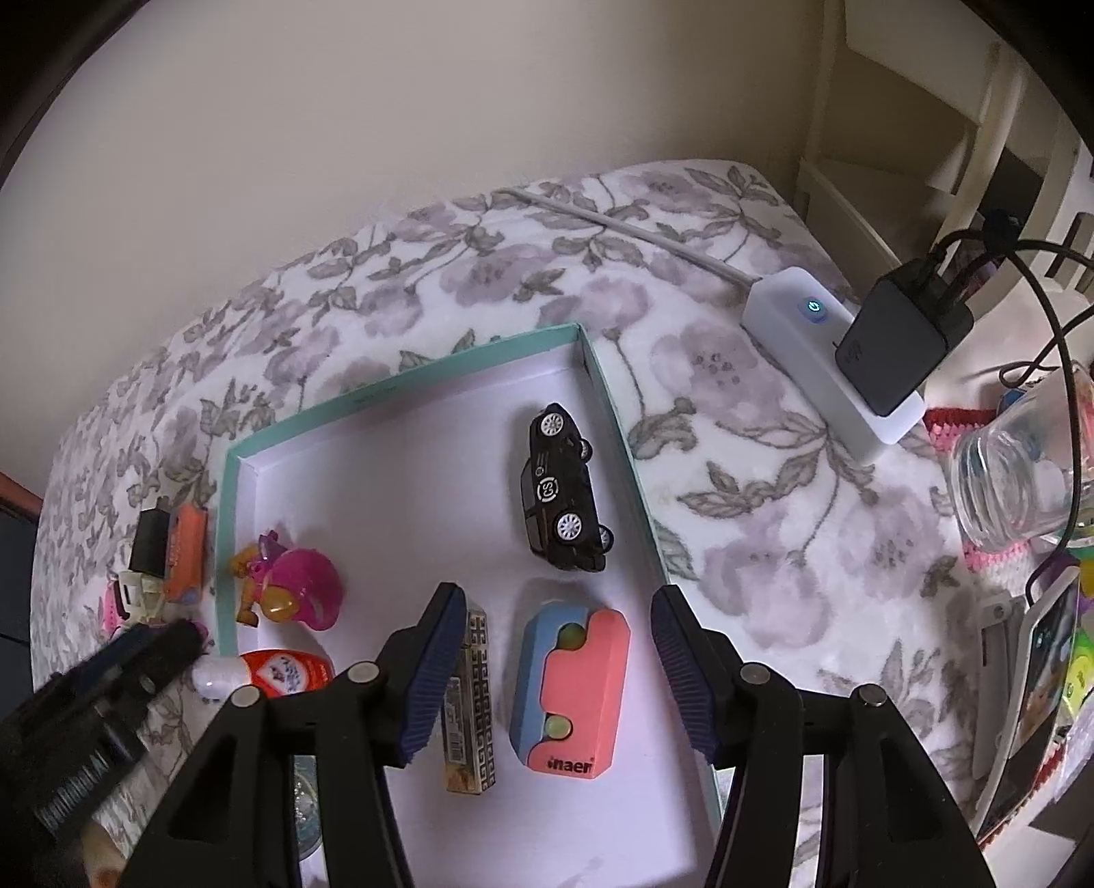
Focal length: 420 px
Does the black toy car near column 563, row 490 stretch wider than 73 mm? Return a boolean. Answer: False
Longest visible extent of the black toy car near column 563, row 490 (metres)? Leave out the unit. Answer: 0.068
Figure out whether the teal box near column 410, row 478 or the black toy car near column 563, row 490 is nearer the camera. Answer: black toy car
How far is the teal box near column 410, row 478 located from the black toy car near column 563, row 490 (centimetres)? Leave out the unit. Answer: 9.2
